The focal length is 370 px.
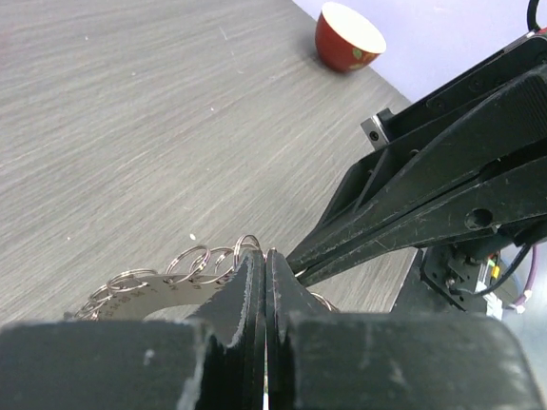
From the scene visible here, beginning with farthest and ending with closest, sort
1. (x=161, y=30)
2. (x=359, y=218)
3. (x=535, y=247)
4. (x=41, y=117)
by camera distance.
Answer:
(x=535, y=247), (x=161, y=30), (x=41, y=117), (x=359, y=218)

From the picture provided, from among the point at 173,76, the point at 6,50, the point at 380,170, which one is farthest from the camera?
the point at 173,76

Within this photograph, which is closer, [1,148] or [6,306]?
[6,306]

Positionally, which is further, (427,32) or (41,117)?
(427,32)

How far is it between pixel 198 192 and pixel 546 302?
0.486 m

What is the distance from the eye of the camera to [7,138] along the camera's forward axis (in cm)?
30.2

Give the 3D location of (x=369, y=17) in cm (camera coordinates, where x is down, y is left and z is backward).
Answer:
(-33.4, -17.1, -67.0)

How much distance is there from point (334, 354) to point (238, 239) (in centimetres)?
31.3

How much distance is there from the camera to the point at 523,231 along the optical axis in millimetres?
385

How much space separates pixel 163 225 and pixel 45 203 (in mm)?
90

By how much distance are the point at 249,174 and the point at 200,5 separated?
31.0 centimetres

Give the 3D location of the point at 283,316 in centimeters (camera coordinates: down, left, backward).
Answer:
(2.5, -0.2, -8.2)

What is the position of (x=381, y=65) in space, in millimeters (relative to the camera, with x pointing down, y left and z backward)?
(-259, -201, -696)

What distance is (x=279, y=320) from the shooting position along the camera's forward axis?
0.259 ft

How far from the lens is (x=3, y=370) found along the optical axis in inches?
1.23

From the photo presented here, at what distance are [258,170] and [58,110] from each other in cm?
19.7

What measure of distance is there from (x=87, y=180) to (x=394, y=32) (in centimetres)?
58.0

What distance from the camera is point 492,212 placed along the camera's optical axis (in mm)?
143

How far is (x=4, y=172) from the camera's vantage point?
0.933 feet

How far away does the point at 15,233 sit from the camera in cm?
26.3

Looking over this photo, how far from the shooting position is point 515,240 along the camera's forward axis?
0.397 m

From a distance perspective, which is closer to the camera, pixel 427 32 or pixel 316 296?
pixel 316 296

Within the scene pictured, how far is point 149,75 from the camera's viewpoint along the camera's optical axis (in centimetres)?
41.6
